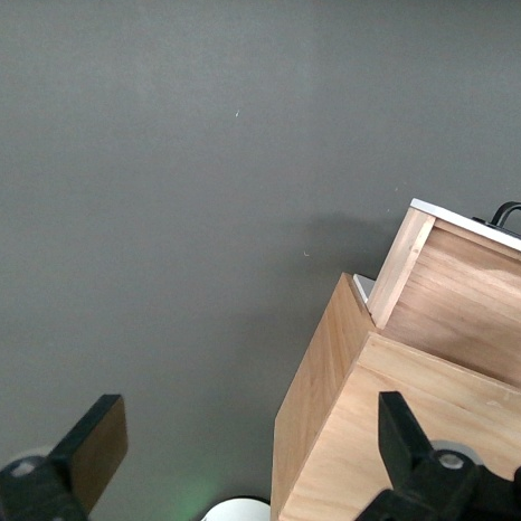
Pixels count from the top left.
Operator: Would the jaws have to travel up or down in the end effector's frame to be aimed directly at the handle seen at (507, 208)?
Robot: up
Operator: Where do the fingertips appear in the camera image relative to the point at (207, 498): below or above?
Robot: above
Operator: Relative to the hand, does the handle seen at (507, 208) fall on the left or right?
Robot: right
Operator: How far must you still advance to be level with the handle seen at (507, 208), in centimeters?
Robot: 26.7 cm
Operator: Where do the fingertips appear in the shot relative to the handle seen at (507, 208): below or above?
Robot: below
